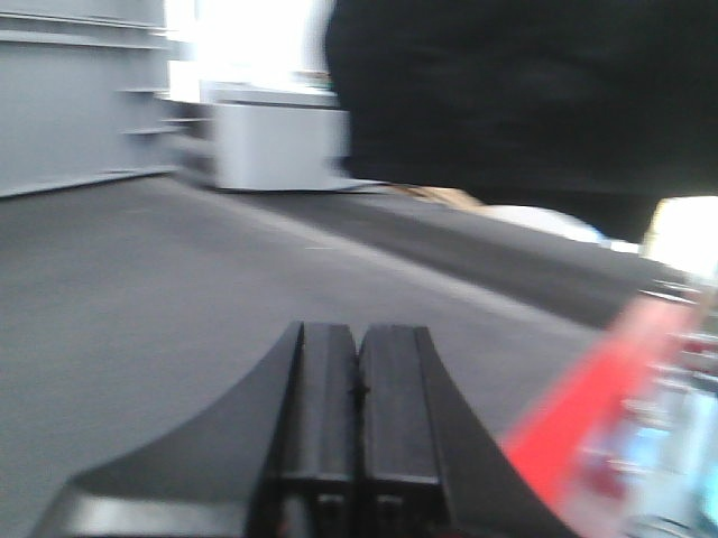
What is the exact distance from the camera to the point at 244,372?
16.11 inches

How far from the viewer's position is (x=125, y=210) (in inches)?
31.39

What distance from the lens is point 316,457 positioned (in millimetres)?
78

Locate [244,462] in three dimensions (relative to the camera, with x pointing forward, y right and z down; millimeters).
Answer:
(69, -13, 27)

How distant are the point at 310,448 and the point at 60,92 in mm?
878

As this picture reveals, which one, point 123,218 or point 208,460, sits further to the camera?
point 123,218

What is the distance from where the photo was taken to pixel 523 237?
30.97 inches

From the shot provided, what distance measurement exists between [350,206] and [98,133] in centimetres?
42.0

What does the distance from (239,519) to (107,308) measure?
49.0 centimetres

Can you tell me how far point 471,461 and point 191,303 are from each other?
0.474 m

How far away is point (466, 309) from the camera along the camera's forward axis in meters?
0.551

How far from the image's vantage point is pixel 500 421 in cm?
39.2

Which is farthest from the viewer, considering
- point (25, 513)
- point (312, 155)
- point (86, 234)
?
point (312, 155)

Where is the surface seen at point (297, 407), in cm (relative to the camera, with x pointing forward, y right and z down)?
(9.0, -0.8, 2.7)

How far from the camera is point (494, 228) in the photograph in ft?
2.689

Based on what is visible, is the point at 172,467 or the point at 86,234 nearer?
the point at 172,467

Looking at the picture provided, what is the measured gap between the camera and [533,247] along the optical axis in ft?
2.449

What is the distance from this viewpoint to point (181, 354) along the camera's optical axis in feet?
1.417

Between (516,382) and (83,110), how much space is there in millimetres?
752

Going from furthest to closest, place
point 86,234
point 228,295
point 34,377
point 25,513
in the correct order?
point 86,234, point 228,295, point 34,377, point 25,513

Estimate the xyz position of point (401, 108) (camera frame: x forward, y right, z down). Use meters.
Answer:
(0.725, 0.070, -0.177)

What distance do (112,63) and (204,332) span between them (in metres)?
0.580

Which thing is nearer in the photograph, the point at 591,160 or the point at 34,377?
the point at 34,377
